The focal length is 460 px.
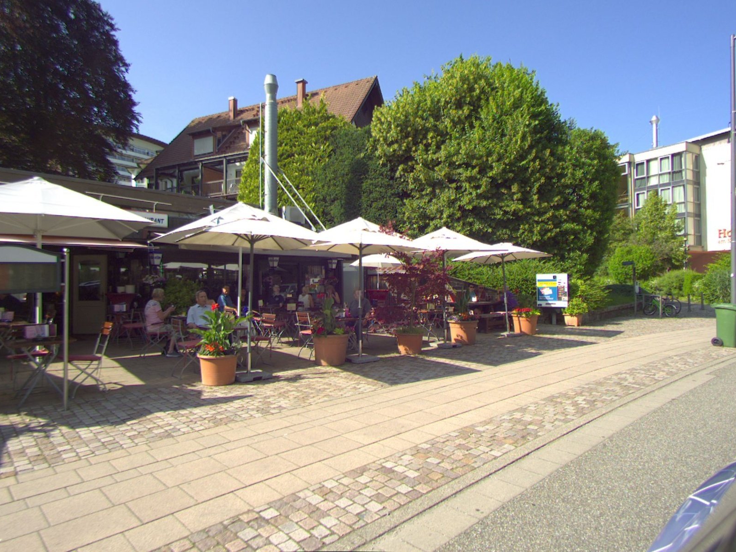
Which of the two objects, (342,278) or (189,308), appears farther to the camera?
(342,278)

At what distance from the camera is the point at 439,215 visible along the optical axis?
58.7 feet

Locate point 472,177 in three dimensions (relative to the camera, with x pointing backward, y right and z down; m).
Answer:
(-17.25, 3.87, -3.53)

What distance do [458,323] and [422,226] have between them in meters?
8.86

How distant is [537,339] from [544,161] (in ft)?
28.4

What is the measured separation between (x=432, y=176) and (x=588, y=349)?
391 inches

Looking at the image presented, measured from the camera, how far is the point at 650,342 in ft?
35.1

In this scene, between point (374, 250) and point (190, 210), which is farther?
point (190, 210)

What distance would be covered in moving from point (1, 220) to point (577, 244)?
55.3ft

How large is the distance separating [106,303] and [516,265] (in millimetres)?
13510

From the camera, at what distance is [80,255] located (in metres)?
11.8

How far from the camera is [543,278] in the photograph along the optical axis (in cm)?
1516

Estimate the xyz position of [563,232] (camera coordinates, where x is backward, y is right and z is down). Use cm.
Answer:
(-1749, 724, -158)

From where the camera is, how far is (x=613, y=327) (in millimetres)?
13726

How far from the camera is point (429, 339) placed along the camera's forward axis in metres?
11.0

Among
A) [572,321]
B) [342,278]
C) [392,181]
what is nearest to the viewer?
[572,321]

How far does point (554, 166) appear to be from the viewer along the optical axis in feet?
56.6

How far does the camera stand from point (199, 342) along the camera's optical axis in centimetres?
627

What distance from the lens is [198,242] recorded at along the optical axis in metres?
7.28

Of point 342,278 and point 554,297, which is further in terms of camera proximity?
point 342,278

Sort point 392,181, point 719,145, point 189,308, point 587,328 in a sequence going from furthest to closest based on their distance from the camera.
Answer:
1. point 719,145
2. point 392,181
3. point 587,328
4. point 189,308

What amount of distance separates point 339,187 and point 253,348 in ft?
37.1

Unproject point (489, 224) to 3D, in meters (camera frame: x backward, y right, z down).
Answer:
(-17.71, 4.58, -1.90)
